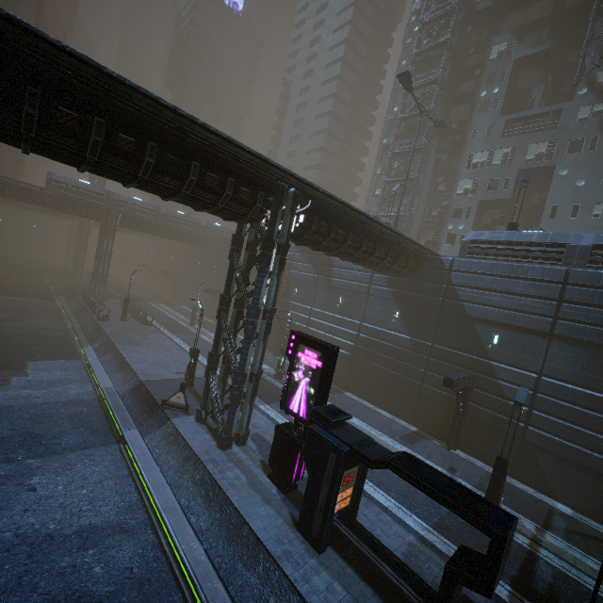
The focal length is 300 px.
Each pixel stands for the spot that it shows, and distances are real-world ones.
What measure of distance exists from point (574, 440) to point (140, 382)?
24.1 metres

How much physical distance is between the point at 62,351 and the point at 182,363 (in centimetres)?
923

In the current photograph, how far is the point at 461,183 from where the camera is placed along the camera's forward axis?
34.6 metres

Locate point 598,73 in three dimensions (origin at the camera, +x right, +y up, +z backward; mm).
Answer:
(26682, 20424, -27062)

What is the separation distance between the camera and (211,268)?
45531 mm

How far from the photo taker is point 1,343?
22.4 meters

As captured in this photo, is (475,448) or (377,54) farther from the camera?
(377,54)

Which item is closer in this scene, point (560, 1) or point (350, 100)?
point (560, 1)

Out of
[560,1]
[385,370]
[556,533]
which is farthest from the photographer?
[560,1]

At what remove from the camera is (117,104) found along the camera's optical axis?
8094mm

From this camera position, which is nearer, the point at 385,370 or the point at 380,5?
the point at 385,370

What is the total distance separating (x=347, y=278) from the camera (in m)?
26.6

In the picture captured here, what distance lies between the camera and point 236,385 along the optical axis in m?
13.3

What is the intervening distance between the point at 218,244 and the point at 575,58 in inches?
1831

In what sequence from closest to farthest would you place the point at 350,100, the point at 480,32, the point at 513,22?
the point at 513,22 → the point at 480,32 → the point at 350,100

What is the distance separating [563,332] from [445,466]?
9541 millimetres

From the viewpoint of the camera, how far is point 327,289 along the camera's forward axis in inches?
1117

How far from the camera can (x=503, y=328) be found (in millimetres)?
18016

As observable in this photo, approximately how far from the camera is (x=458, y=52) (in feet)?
117

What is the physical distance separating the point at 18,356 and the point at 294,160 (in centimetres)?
5030

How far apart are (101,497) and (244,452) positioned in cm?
544

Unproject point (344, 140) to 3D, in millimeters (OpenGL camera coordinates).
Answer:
(7811, 29271, -54938)

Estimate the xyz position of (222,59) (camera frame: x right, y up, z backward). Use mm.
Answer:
(-17662, 54256, -67688)
